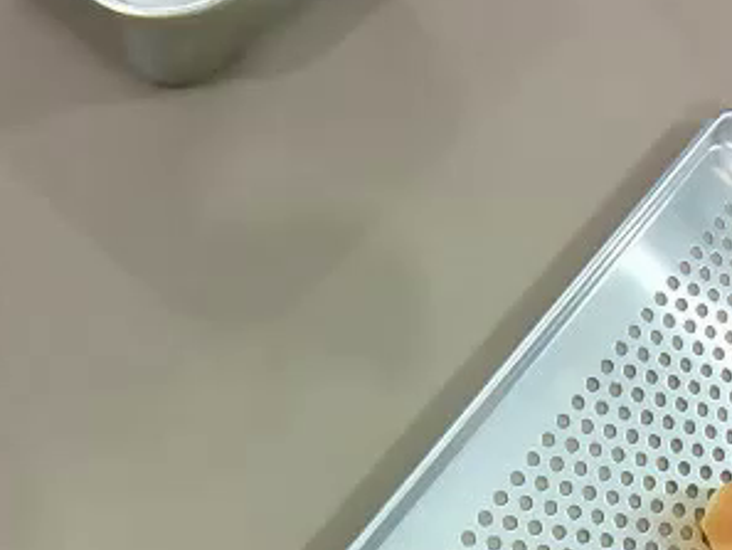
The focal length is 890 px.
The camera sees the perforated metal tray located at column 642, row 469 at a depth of 26.8 cm.
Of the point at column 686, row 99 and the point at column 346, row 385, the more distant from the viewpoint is the point at column 686, row 99.
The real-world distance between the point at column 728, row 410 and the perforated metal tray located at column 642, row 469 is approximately 3.9 cm.
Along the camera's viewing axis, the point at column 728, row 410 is 27.7 cm out.
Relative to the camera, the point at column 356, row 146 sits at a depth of 29.0 cm.
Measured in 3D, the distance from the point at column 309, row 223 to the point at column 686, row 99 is 14.7 cm.
